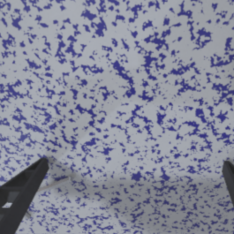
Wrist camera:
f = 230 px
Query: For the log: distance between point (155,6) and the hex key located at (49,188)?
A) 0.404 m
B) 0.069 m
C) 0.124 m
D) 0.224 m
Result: C)
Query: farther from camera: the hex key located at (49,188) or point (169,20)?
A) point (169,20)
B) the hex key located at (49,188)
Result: B)
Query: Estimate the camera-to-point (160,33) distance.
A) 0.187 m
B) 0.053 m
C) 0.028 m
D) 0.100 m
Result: D)
